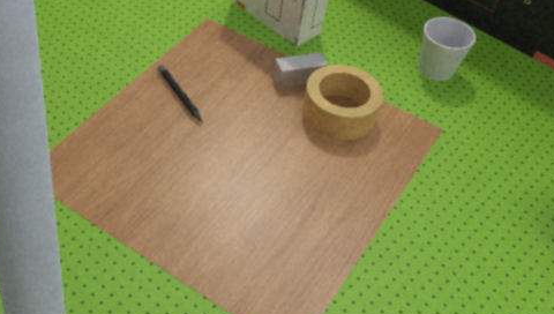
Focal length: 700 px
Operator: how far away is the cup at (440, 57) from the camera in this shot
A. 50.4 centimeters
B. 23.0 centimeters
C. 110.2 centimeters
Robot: C
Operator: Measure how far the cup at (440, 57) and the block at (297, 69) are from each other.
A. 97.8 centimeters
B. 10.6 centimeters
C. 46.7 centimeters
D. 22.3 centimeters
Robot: D
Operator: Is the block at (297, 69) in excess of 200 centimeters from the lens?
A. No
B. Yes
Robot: A
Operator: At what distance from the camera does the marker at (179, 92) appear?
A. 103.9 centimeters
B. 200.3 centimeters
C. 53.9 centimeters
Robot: A
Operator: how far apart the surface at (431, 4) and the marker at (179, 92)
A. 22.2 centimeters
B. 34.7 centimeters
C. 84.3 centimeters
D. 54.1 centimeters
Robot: D
